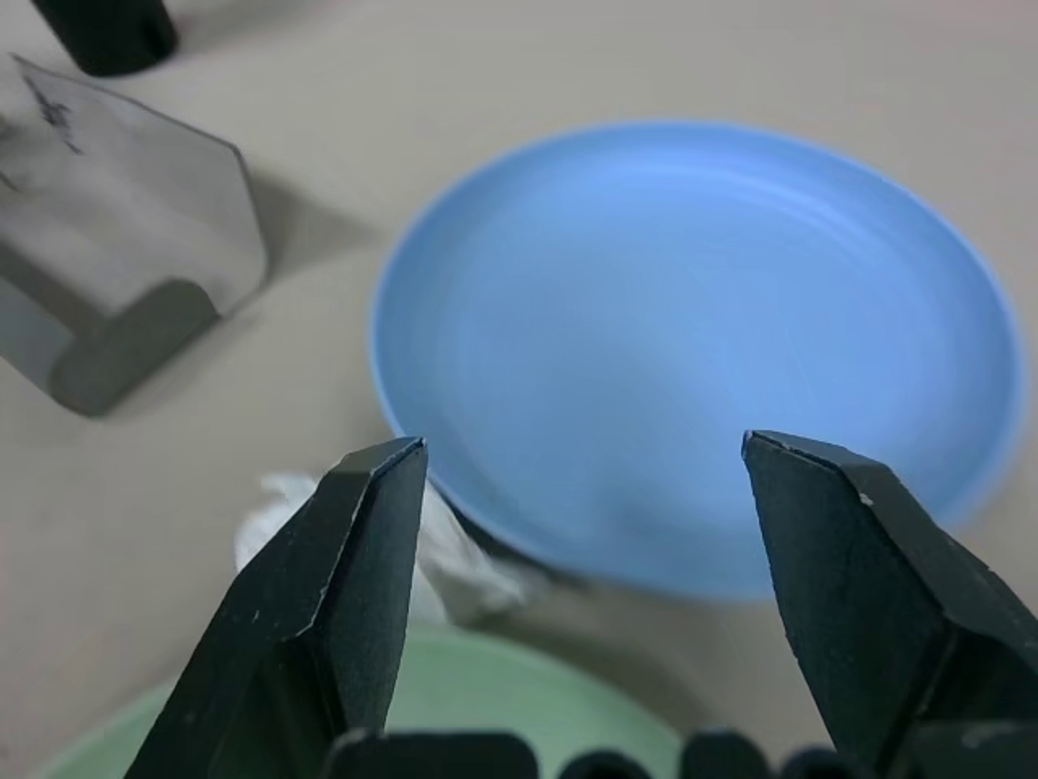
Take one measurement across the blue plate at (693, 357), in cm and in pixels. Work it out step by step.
Physical size ≈ 18.1 cm
Opposite edges: (378, 289), (1018, 428)
Size in pixels = √((1018 - 378)² + (428 - 289)²) = 655 px
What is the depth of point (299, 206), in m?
0.267
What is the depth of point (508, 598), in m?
0.161
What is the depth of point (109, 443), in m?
0.205
